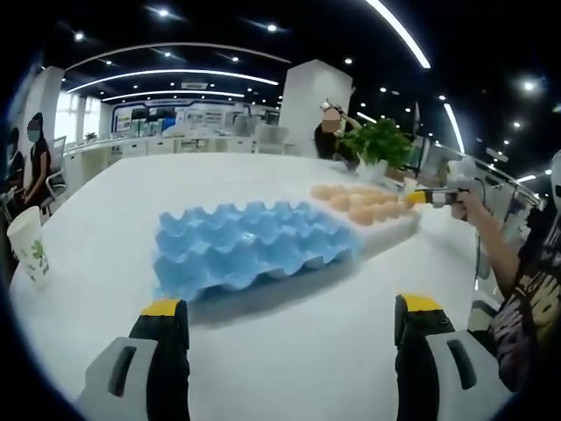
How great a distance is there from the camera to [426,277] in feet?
0.695

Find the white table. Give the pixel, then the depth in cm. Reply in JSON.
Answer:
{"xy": [289, 351], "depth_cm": 11.6}

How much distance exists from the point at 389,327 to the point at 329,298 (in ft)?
0.240

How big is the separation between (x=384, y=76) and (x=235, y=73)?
360.0 centimetres

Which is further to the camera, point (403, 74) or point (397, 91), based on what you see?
point (397, 91)

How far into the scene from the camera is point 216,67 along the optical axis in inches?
133.18

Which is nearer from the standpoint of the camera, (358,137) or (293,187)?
(293,187)

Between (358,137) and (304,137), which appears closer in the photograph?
(358,137)

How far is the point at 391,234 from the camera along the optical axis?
296mm

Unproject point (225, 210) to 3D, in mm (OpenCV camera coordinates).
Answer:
(-85, -4, 247)

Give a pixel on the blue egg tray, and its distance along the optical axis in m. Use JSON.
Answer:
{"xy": [250, 246], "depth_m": 0.176}

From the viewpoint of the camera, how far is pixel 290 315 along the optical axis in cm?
15.1

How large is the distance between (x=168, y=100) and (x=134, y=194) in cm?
629.4

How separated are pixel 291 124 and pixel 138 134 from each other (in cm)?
440.6

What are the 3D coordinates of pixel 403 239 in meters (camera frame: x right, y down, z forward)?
(0.235, 0.051, 0.321)

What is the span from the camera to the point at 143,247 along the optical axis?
0.612 ft

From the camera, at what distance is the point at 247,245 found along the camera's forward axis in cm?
17.6

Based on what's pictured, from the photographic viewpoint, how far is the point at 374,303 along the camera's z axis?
0.169 m

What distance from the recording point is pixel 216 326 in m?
0.125
